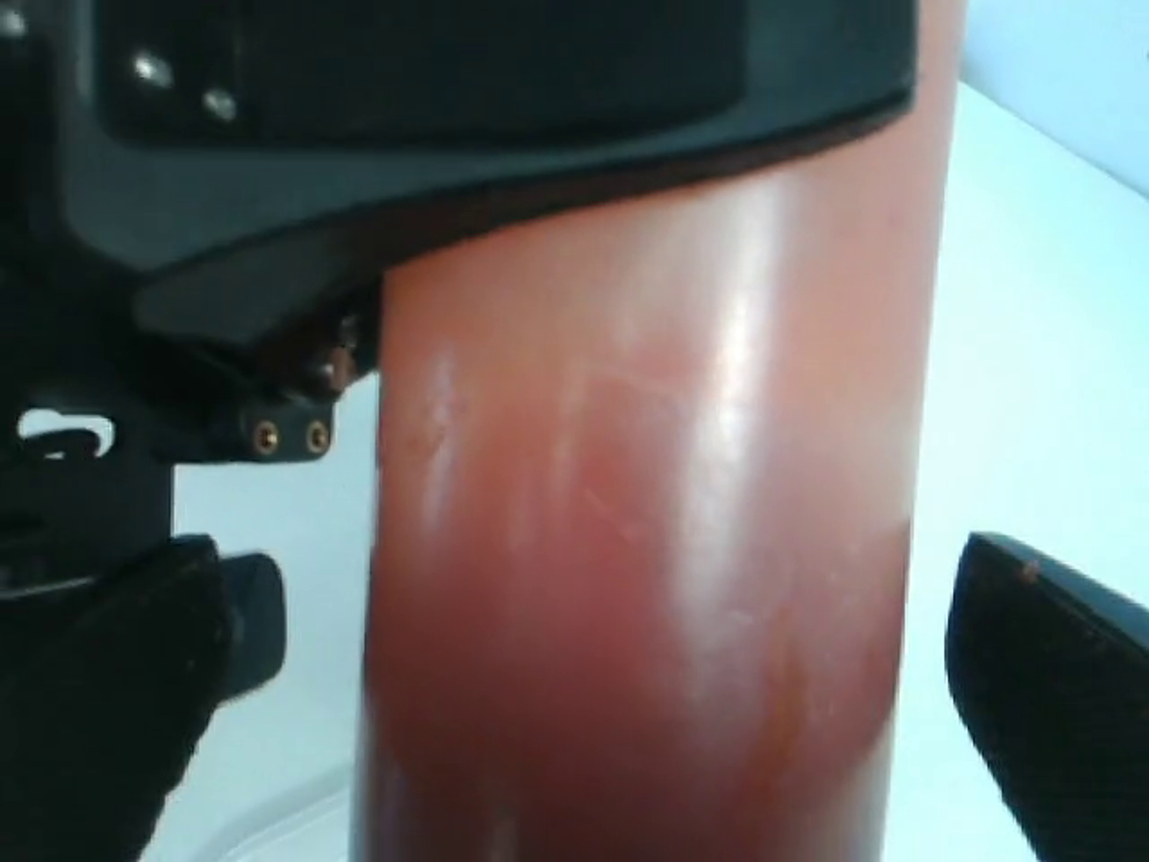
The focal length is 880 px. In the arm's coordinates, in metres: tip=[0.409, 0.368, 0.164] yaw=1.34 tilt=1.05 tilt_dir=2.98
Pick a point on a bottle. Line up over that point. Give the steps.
Bottle: pixel (647, 541)
Spot straight below the gripper: (585, 643)
Offset right in the image ~ 0.010 m
Offset up in the image ~ -0.006 m (measured in the arm's xy plane; from this camera angle, the point appears above the landing spot)
Image right, in the arm's axes = (cos(yaw), sin(yaw)) = (cos(1.34), sin(1.34)) = (0.229, 0.973)
Image up, in the arm's axes = (-sin(yaw), cos(yaw)) = (-0.973, 0.229)
Move = offset right * image right + offset up * image up = 0.010 * (0.229, 0.973) + (-0.006) * (-0.973, 0.229) = (0.008, 0.008) m
Goal = tip + move = (0.409, 0.368) + (0.008, 0.008) = (0.417, 0.376) m
Distance to move = sqrt(0.008**2 + 0.008**2) = 0.011 m
Already lined up (within 0.02 m)? 0.011 < 0.02, so yes
